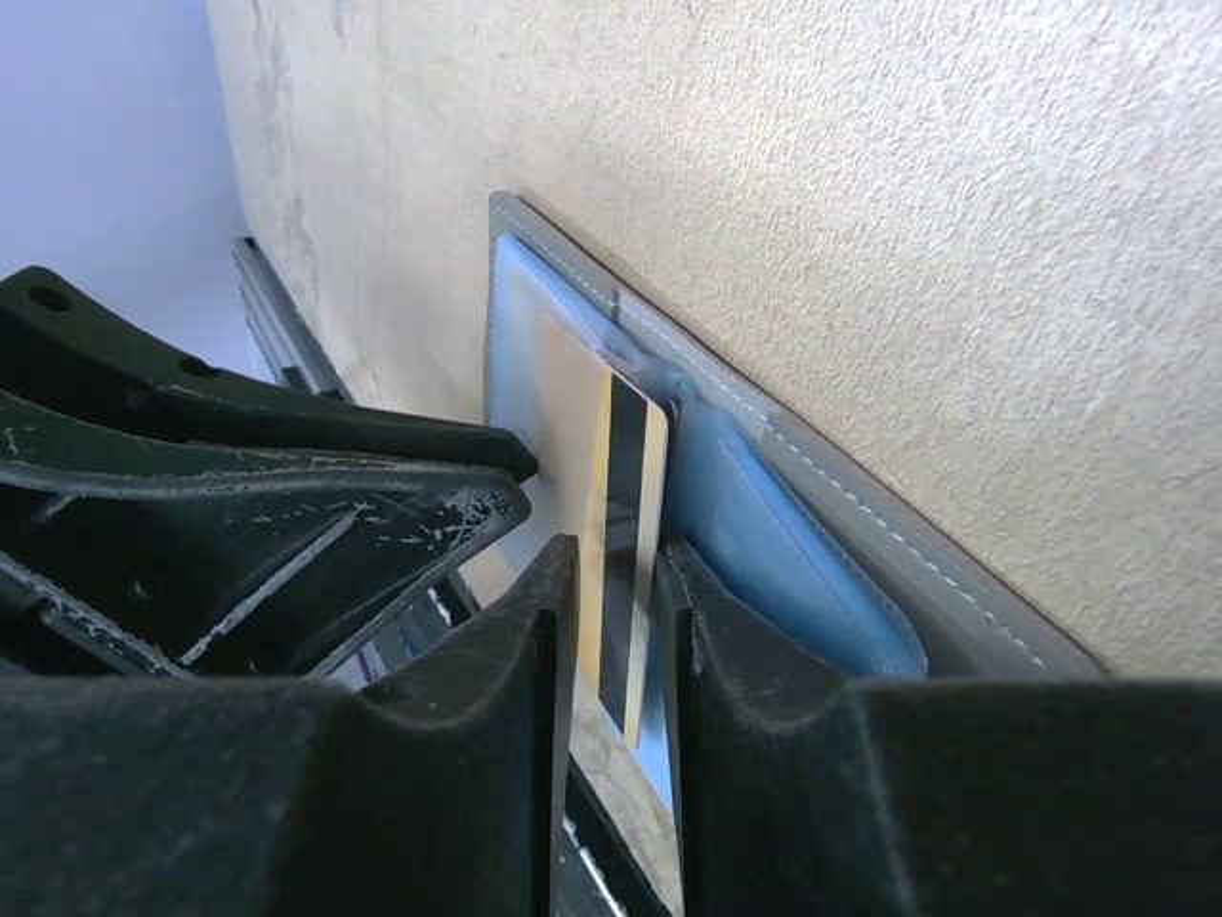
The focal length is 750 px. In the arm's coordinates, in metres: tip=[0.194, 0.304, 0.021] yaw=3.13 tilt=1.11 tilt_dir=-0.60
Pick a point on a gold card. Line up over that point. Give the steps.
Gold card: at (604, 438)
Where the gripper would land: (627, 545)
Offset right in the image ≈ -0.007 m
Offset up in the image ≈ 0.021 m
Image right, in the arm's axes = (cos(yaw), sin(yaw)) = (cos(3.13), sin(3.13)) = (-1.000, 0.012)
Image up, in the arm's axes = (-sin(yaw), cos(yaw)) = (-0.012, -1.000)
Move = offset right × image right + offset up × image up = -0.007 × (-1.000, 0.012) + 0.021 × (-0.012, -1.000) = (0.007, -0.021) m
Goal = tip + move = (0.194, 0.304) + (0.007, -0.021) = (0.201, 0.283) m
Length of the move = √(0.007² + (-0.021)²) = 0.022 m
Lined up to begin with (within 0.02 m)? 0.022 ≥ 0.02, so no
